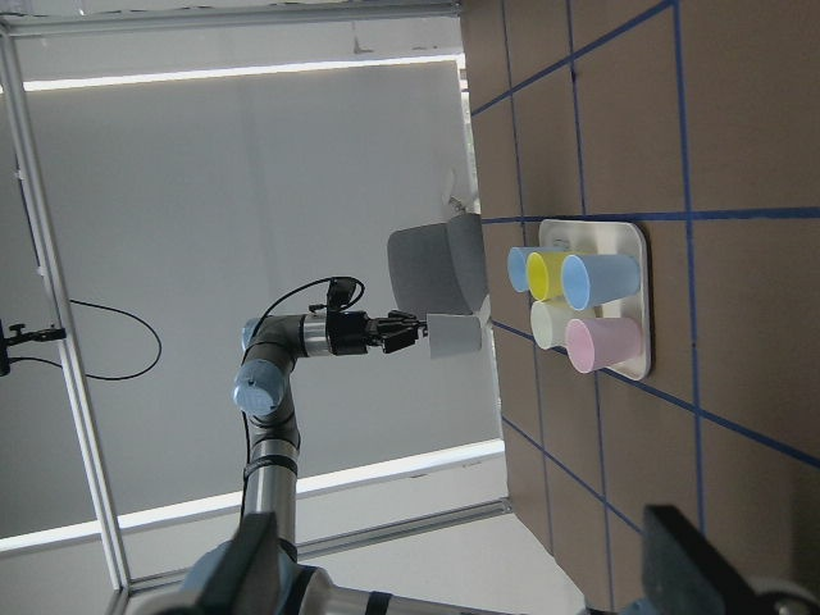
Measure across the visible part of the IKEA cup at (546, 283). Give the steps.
Physical span ≈ 7.4 cm
Opposite edges: (545, 300), (548, 252)
Span in pixels = √((548 − 545)² + (300 − 252)²) = 48 px
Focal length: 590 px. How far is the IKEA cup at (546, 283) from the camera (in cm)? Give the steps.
Distance from the camera = focal length × physical span ÷ span in pixels = 590 × 7.4 ÷ 48 = 91.0 cm
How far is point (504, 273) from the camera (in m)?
1.30
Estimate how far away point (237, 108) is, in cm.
226.7
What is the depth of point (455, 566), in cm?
249.2
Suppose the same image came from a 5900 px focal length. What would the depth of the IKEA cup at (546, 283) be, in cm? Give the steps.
Distance from the camera = focal length × physical span ÷ span in pixels = 5900 × 7.4 ÷ 48 = 909.6 cm
